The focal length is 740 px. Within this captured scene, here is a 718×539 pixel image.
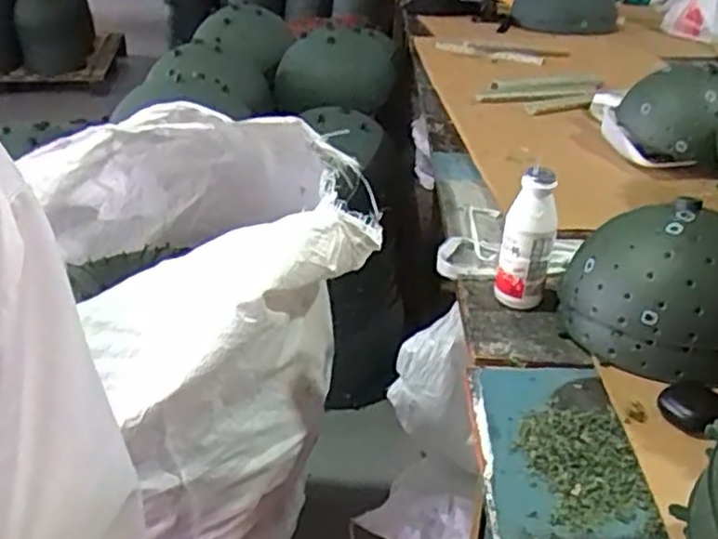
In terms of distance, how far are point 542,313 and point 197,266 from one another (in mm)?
369

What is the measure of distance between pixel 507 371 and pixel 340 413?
3.646 feet

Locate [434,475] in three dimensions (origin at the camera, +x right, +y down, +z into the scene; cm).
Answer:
(14.8, 40.2, 143.5)

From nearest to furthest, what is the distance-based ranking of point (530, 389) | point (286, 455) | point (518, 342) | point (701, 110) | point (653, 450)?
point (653, 450)
point (530, 389)
point (518, 342)
point (286, 455)
point (701, 110)

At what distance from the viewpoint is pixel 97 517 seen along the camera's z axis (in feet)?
1.12

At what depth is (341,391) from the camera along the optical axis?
1.74m

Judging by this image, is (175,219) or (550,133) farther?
(550,133)

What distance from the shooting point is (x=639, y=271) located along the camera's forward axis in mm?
671

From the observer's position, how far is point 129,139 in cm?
92.0

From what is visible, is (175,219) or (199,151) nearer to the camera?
(199,151)

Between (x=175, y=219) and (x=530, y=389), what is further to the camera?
(x=175, y=219)

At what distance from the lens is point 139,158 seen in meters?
0.97

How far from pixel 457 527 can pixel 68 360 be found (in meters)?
0.95

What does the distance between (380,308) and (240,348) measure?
0.85 m

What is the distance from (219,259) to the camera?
787mm

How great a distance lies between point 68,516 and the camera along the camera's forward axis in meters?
0.33

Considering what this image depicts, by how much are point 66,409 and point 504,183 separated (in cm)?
97.5

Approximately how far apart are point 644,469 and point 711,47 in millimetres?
1900

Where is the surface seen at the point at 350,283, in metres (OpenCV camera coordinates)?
(-0.018, 0.030, 1.534)

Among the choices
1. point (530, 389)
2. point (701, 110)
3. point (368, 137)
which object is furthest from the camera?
point (368, 137)

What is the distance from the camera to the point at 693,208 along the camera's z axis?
70.1 cm

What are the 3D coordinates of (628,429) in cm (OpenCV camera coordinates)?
(22.1, 13.2, 60.3)

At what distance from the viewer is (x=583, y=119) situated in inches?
54.94
